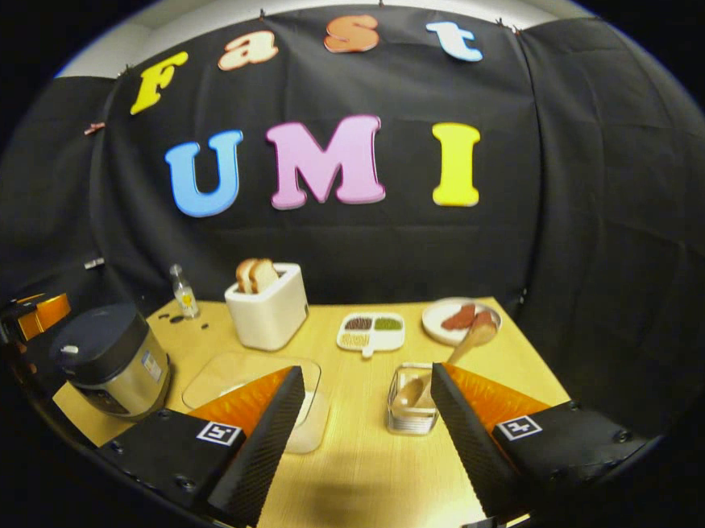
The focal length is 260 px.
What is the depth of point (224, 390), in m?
0.39
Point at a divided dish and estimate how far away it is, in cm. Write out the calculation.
Position in the image: (371, 332)
Endpoints: (336, 336), (405, 333)
Size in the image = sqrt((405 - 336)^2 + (336 - 333)^2) = 69 px
Actual size: about 16.6 cm
Distance = focal length * actual size / size in the image = 260 * 16.6 / 69 = 62.6 cm
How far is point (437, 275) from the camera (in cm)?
87.8
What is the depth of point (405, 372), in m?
0.38
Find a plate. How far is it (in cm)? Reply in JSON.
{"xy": [447, 323], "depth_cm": 61.3}
